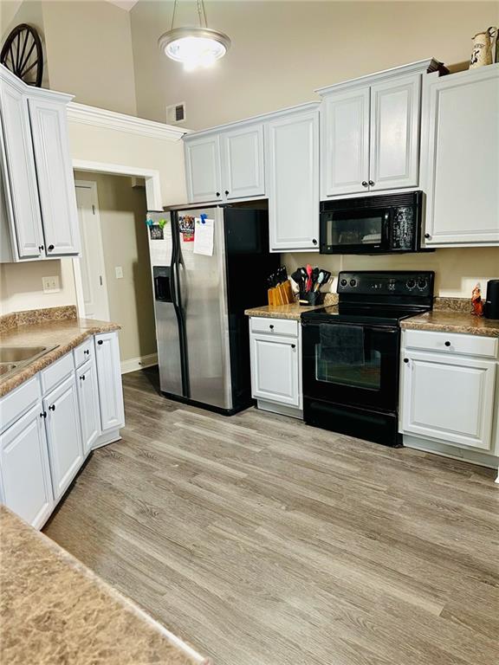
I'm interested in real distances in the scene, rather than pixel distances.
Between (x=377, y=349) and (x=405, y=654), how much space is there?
1815 mm

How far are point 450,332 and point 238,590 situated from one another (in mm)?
1836

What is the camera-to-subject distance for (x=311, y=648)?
1620 mm

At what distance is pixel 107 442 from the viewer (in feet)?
11.0

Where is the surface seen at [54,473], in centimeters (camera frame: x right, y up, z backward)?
(-100, -72, -239)

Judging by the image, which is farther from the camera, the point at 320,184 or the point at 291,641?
the point at 320,184

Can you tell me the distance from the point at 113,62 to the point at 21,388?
418 centimetres

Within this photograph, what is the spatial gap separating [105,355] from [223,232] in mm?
1280

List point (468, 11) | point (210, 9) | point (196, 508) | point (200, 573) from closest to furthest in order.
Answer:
point (200, 573) < point (196, 508) < point (468, 11) < point (210, 9)

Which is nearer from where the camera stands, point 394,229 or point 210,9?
point 394,229

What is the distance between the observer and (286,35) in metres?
3.92

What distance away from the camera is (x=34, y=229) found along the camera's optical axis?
303cm

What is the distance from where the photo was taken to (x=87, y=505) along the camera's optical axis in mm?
2549

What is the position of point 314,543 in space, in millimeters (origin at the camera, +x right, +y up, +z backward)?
(302, -988, -2188)

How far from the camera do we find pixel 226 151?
13.3 ft

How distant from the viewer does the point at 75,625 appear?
2.06ft

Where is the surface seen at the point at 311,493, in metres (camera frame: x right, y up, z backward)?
(0.35, -0.90, -2.62)

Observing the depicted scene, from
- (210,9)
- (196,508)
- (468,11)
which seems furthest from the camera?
(210,9)

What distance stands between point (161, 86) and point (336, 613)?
495 centimetres

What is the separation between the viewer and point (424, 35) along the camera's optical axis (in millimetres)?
3191

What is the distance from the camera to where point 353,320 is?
3.16m

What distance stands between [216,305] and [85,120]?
176cm

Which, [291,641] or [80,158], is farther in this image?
[80,158]
